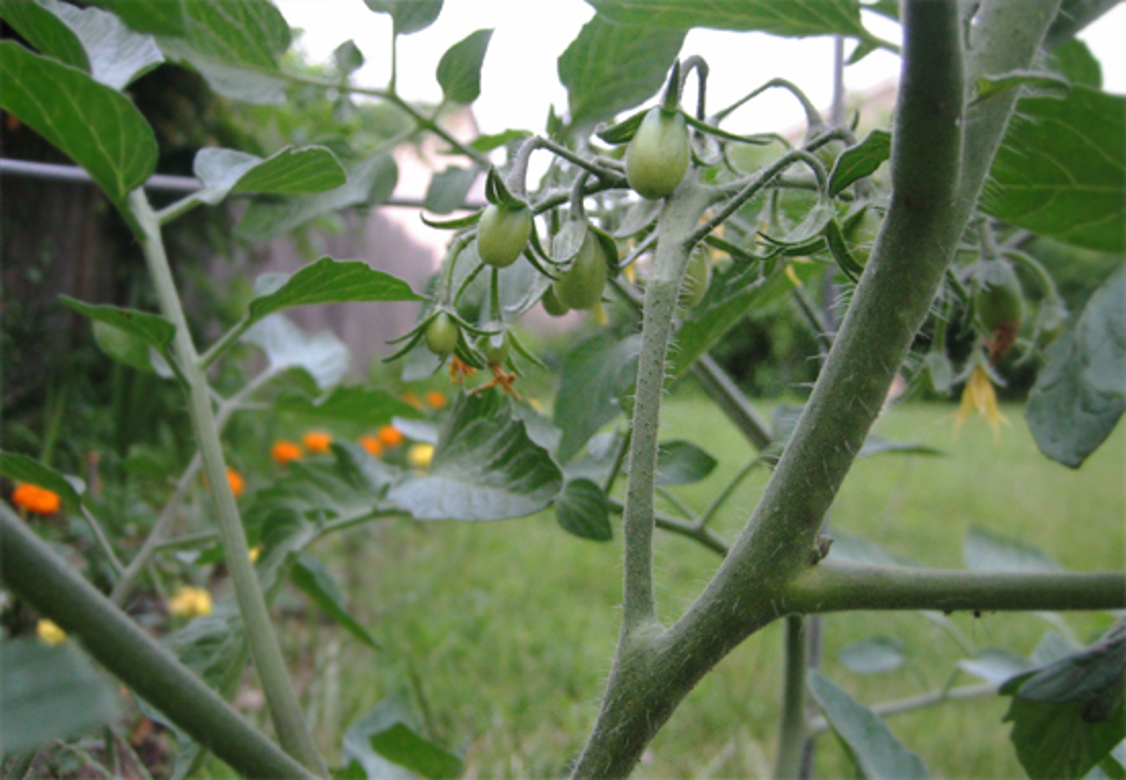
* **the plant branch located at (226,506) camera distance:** 0.325 m.
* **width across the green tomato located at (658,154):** 0.014 m.
